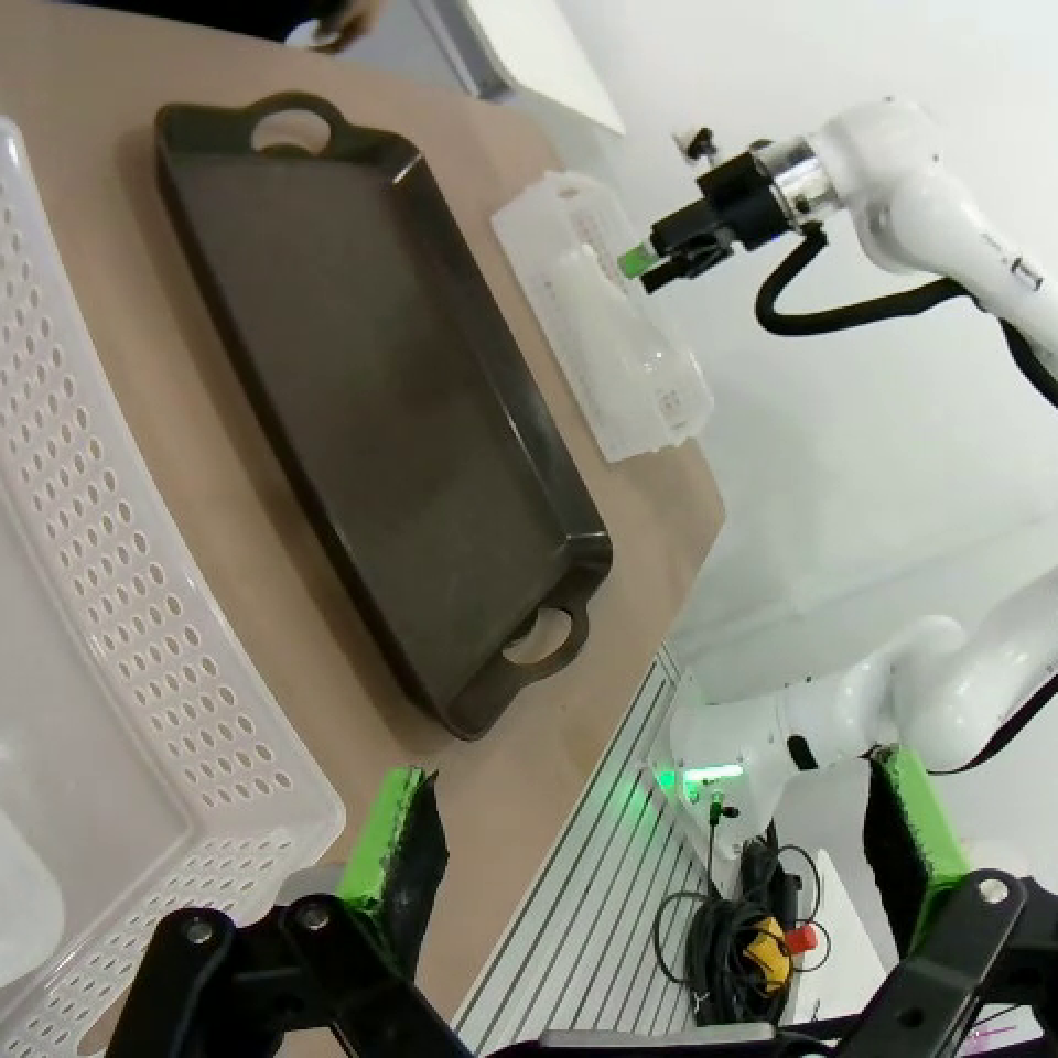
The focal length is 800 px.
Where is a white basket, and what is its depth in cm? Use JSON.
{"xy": [633, 375], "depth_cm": 74.1}
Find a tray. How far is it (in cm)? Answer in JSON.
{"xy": [402, 413], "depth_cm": 50.1}
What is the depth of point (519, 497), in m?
0.601
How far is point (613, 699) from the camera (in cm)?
63.8
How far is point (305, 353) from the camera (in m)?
0.428
